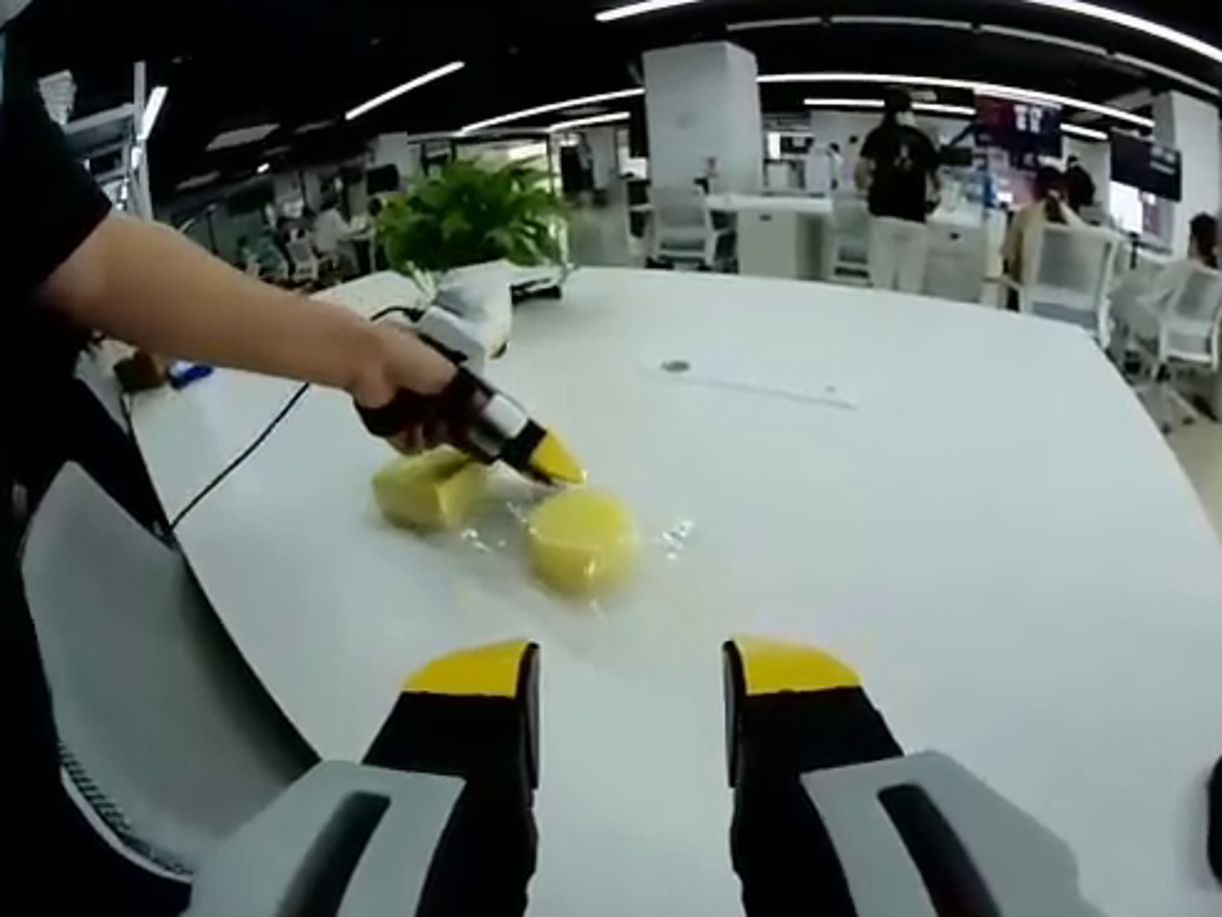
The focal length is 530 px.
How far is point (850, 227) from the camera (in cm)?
289.0
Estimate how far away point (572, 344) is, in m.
0.838
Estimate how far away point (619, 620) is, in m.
0.325
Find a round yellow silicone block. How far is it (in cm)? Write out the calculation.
Location: (584, 528)
Edge pixels: (533, 558), (634, 524)
Apparent size = sqrt((634 - 533)**2 + (558 - 524)**2) = 107 px
Actual size ~ 7.5 cm
Distance from the camera = focal length * actual size / apparent size = 530 * 7.5 / 107 = 37.1 cm
